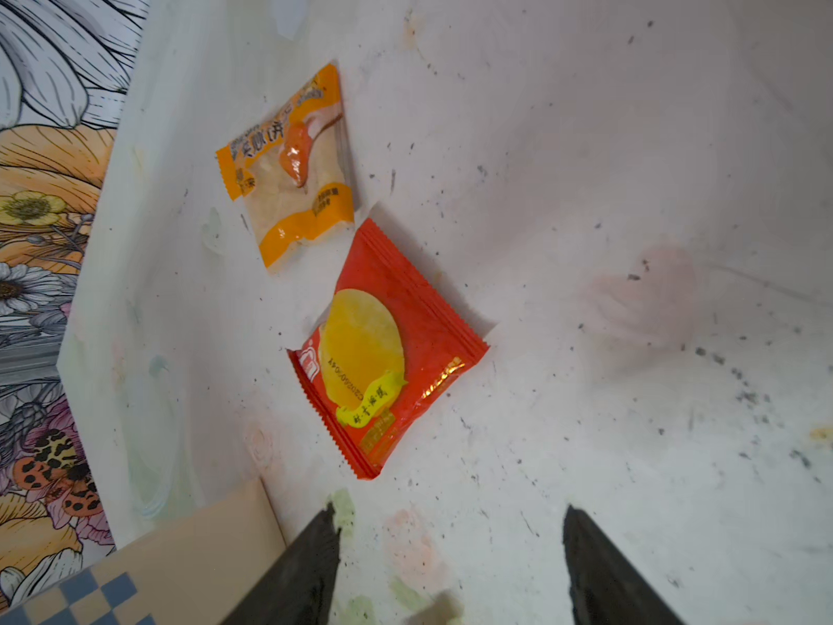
<question>are your jaws left of the red-orange packet at (392, 346)? Yes or no?</question>
<answer>no</answer>
<question>Looking at the photo, should the gripper move up or down to increase its distance from the orange-yellow packet at (288, 163)?</question>
<answer>down</answer>
<question>The orange-yellow packet at (288, 163) right of jaws? Yes or no?</question>
<answer>no</answer>
<question>Which way in the image, up or down, should the robot move the red-orange packet at (392, 346) to put it at the orange-yellow packet at (288, 163)?</question>
<answer>up</answer>
